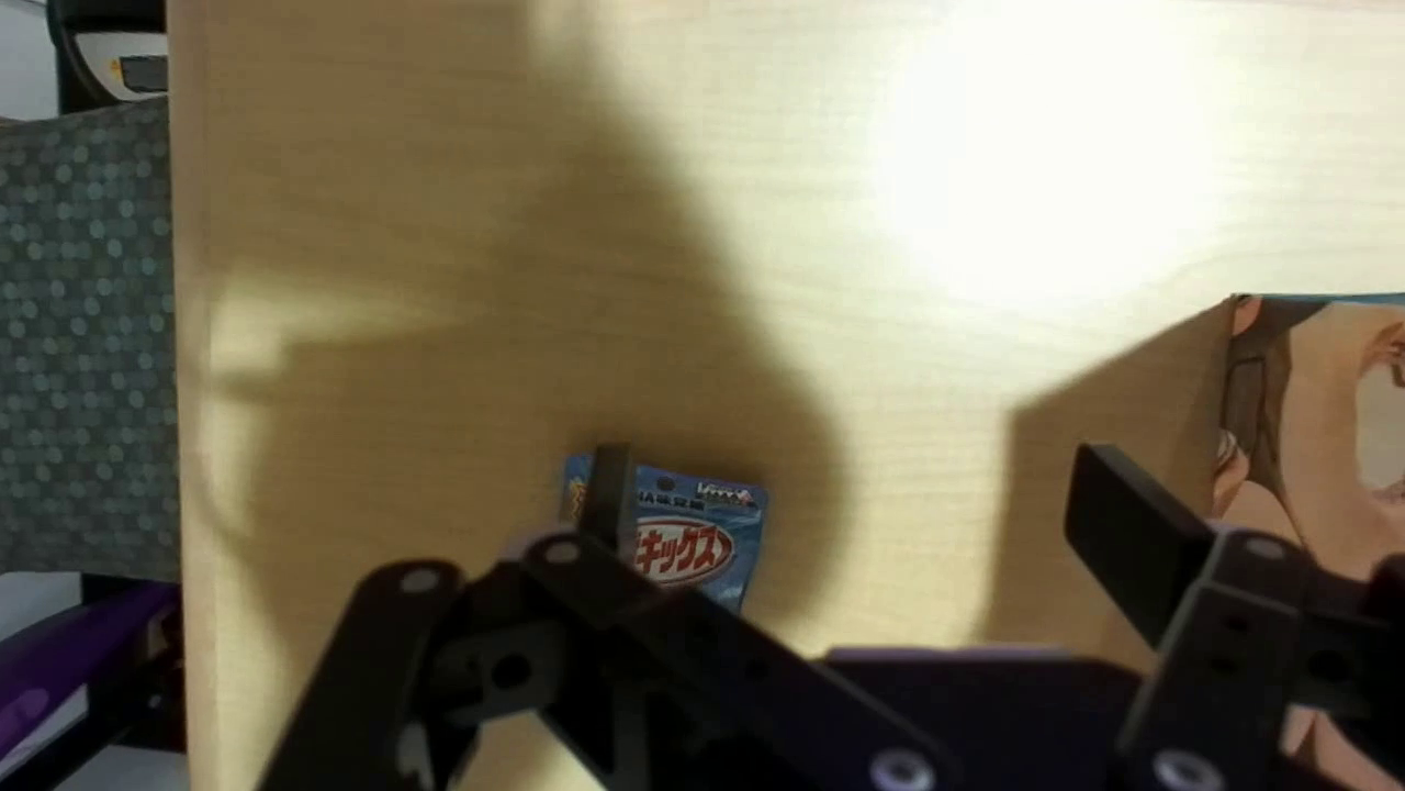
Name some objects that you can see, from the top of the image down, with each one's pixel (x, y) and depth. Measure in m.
gray patterned chair: [88, 416], 0.674 m
blue snack packet: [705, 534], 0.340 m
purple plastic object: [42, 665], 0.979 m

